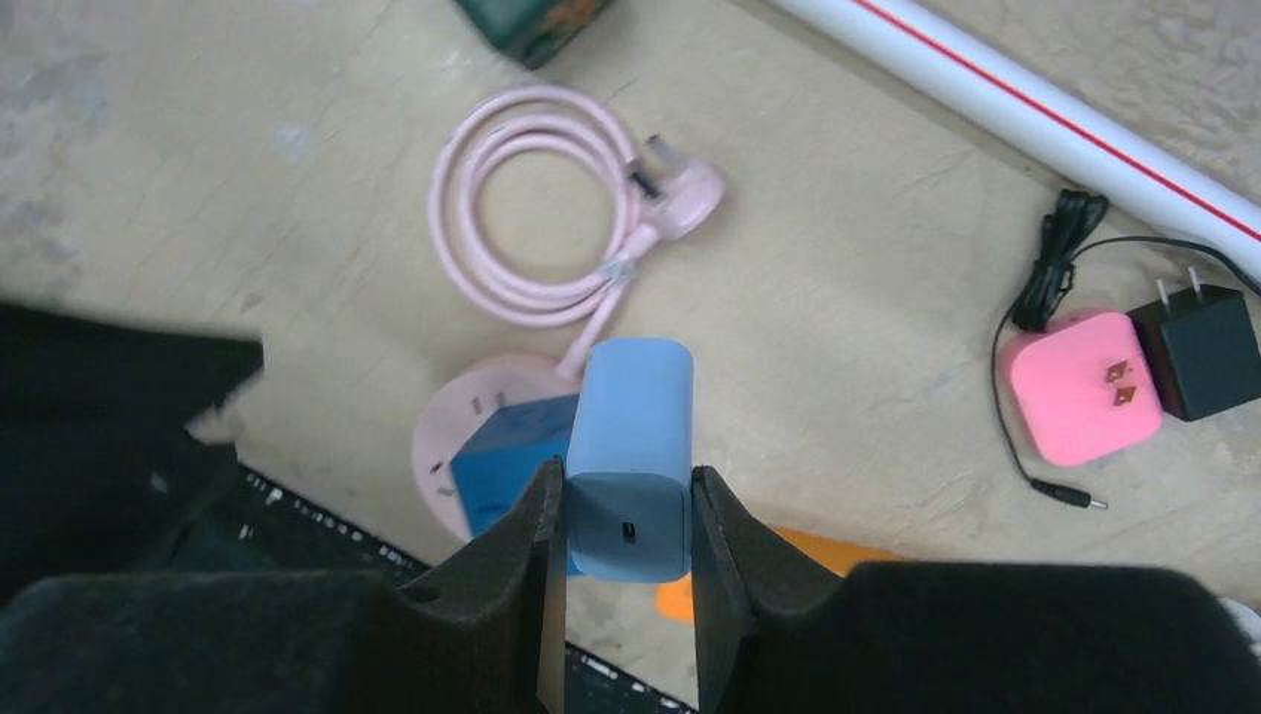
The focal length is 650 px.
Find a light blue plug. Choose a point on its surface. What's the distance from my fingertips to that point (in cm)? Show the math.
Where the fingertips would meet: pixel (634, 480), depth ≈ 14.8 cm
Light blue plug: pixel (628, 464), depth ≈ 13.0 cm
Forward = object depth - fingertip depth = 13.0 - 14.8 = -1.8 cm
Right of the fingertips ≈ -0.1 cm
Down from the fingertips ≈ -0.6 cm
Distance = √(forward² + right² + down²) = √((-1.8)² + (-0.1)² + (-0.6)²) = 1.9 cm
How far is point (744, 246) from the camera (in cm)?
30.3
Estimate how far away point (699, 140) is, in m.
0.292
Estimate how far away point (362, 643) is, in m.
0.038
